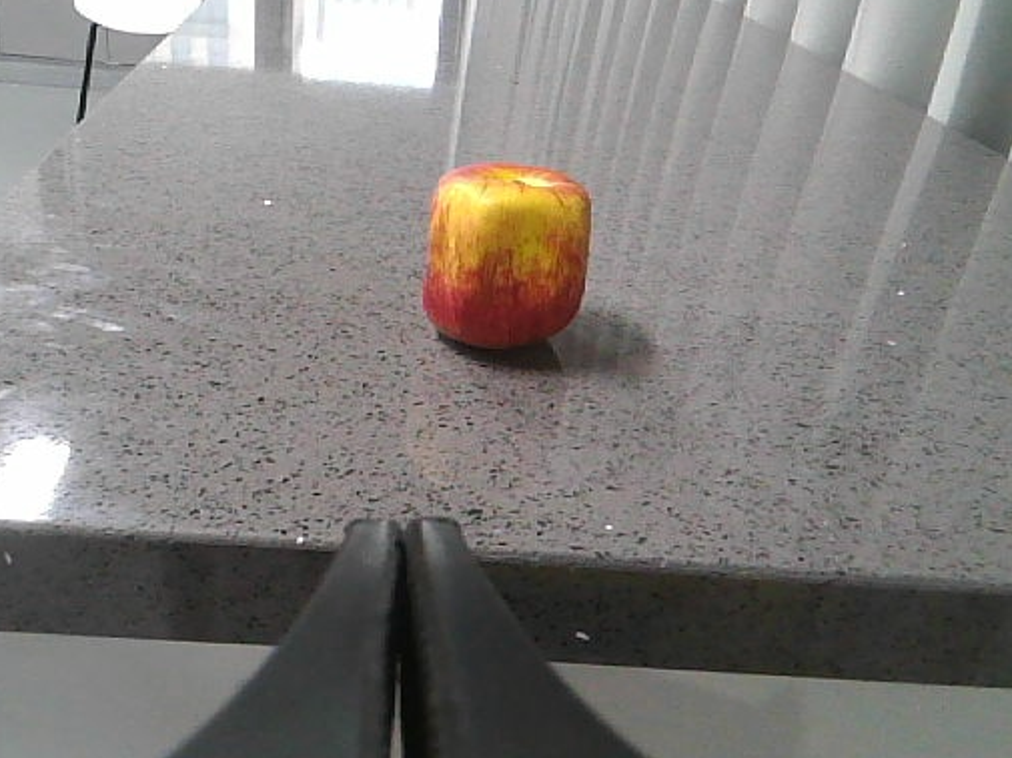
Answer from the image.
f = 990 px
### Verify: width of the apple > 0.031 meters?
Yes.

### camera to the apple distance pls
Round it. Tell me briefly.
From the viewpoint of this photo, the apple is 0.36 meters away.

